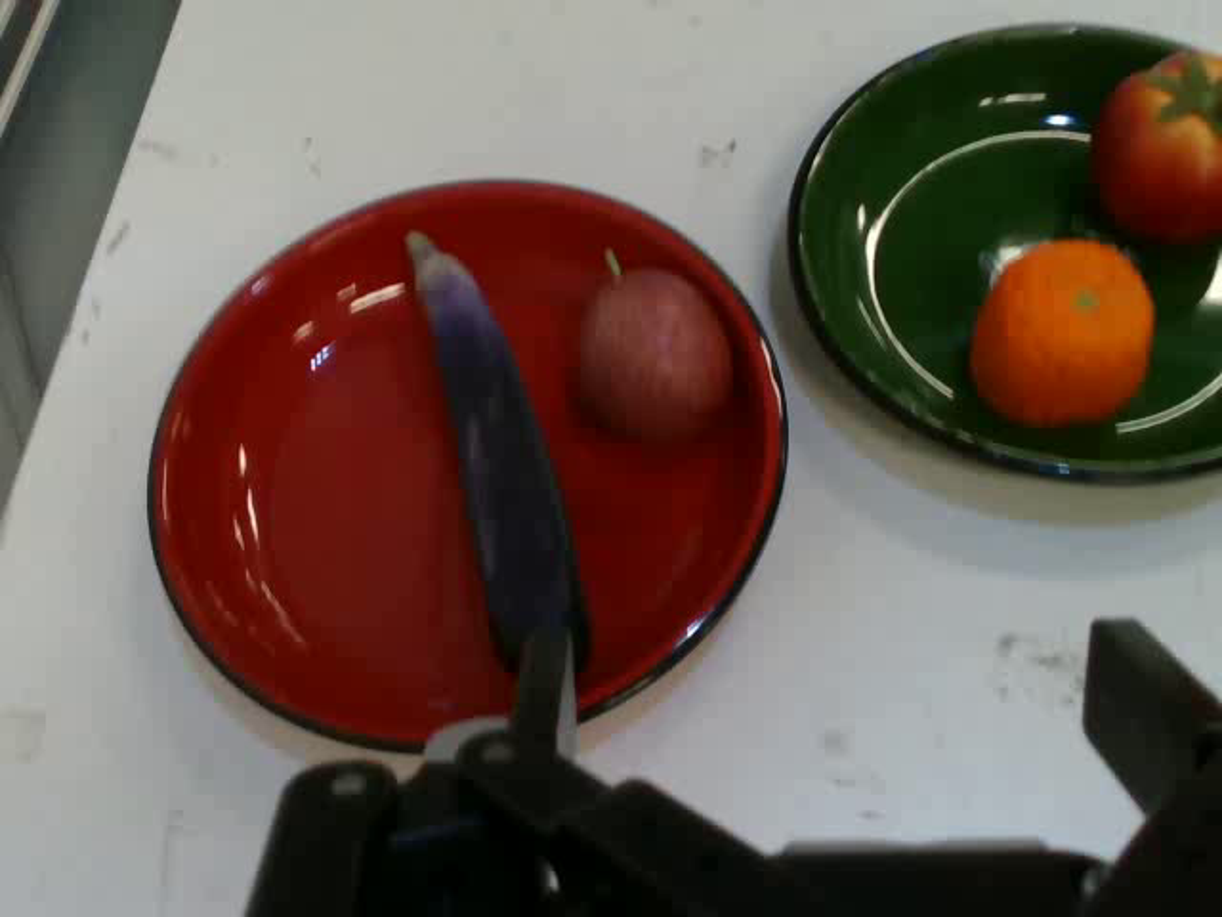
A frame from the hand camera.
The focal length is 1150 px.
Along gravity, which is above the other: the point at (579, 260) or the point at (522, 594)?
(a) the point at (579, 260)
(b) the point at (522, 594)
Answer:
b
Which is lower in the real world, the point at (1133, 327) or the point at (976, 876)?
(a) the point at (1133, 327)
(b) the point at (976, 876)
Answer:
a
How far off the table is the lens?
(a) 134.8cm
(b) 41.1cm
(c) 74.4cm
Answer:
b
